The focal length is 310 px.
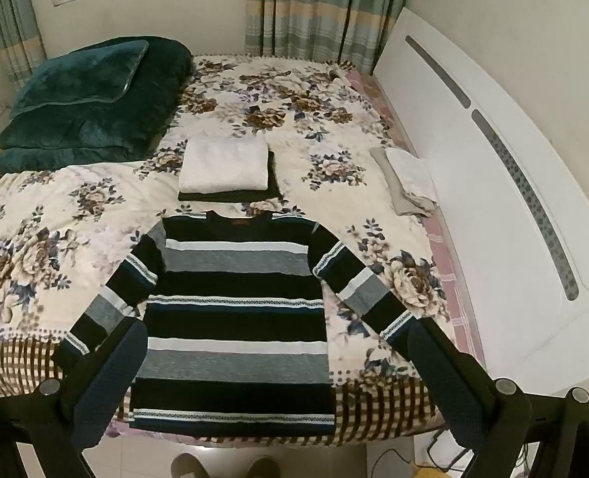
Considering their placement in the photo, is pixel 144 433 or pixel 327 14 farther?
pixel 327 14

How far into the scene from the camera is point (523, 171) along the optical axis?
602 mm

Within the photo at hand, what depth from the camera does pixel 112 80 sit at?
879 mm

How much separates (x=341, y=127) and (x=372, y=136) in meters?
0.122

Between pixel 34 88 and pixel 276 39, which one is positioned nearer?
pixel 34 88

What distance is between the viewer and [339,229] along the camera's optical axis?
2.730 ft

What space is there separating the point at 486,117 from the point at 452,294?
52.1 cm

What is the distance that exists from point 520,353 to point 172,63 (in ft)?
5.011

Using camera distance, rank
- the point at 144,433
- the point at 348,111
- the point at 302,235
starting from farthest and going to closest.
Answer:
the point at 348,111
the point at 302,235
the point at 144,433

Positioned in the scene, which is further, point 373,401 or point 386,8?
point 386,8

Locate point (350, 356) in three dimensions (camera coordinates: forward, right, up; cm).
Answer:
(63.3, 12.3, -25.5)

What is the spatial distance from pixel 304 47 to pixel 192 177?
110.2 cm

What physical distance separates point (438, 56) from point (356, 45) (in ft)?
2.040

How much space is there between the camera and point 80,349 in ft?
1.891

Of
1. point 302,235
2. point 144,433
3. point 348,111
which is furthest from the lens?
point 348,111

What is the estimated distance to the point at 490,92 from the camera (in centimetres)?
71.2

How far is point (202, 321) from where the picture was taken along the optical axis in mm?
667

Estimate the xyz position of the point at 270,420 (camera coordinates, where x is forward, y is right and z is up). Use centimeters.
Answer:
(55.3, -4.4, -36.9)

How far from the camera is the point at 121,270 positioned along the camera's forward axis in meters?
0.686

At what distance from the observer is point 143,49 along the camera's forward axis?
3.187 feet

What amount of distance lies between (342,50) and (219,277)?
1421mm

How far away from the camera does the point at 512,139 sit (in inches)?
25.27

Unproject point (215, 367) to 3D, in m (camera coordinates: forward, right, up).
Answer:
(0.613, -0.167, -0.277)
